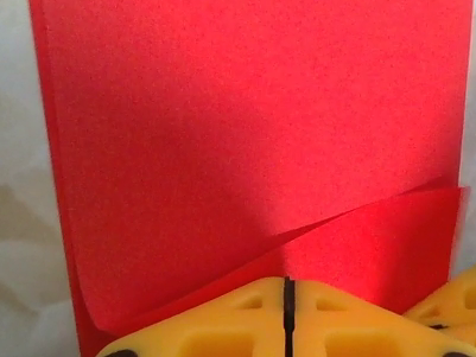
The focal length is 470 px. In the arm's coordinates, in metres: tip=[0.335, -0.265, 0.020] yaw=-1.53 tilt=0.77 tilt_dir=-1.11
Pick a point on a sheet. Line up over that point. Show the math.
Sheet: pixel (259, 58)
Where the gripper would land: (275, 294)
Gap right in the picture ≈ -0.005 m
Gap up in the picture ≈ 0.048 m
Picture right, in the arm's axes = (cos(yaw), sin(yaw)) = (cos(-1.53), sin(-1.53)) = (0.041, -0.999)
Picture up, in the arm's axes = (-sin(yaw), cos(yaw)) = (0.999, 0.041)
Move = gap right × picture right + gap up × picture up = -0.005 × (0.041, -0.999) + 0.048 × (0.999, 0.041) = (0.048, 0.007) m
Target = tip + move = (0.335, -0.265) + (0.048, 0.007) = (0.383, -0.258) m
Length of the move = √(0.048² + 0.007²) = 0.049 m
Already lined up (within 0.02 m)? 0.049 ≥ 0.02, so no
